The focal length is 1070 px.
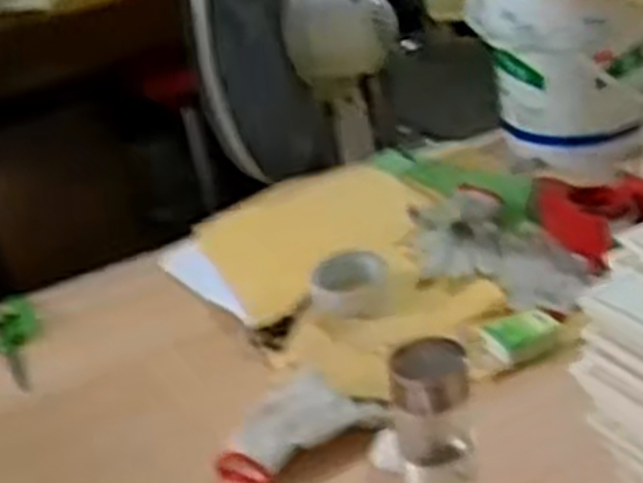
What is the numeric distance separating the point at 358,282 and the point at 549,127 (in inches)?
15.21

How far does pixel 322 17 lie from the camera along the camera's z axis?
1520 millimetres

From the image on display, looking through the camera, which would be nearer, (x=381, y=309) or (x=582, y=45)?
(x=381, y=309)

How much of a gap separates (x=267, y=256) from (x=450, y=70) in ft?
5.014

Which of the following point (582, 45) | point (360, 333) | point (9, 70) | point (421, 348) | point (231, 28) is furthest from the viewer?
point (9, 70)

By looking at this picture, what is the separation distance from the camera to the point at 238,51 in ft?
5.318

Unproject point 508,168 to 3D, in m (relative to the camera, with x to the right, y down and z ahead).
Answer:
(0.260, -0.101, 1.477)

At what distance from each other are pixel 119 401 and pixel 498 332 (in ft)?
1.394

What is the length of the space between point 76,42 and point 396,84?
80.2cm

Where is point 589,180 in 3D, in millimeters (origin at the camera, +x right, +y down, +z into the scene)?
(361, -83, 1422)

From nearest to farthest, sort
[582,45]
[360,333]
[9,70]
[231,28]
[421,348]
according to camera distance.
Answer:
[421,348]
[360,333]
[582,45]
[231,28]
[9,70]

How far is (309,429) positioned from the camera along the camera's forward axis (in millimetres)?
1007

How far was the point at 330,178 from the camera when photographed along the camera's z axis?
1417mm

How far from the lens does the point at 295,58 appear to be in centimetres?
155.6

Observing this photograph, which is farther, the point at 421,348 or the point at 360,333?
the point at 360,333

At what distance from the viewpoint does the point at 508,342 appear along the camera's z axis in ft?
3.593

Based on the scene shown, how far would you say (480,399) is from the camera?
109.7 cm

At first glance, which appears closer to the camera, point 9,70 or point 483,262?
point 483,262

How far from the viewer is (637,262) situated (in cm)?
68.1

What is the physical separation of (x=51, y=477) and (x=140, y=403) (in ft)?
0.402

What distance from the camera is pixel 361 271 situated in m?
1.230

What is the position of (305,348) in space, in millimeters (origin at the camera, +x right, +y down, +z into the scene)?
(-17, 116, 1165)

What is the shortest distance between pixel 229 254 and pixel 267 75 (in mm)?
392
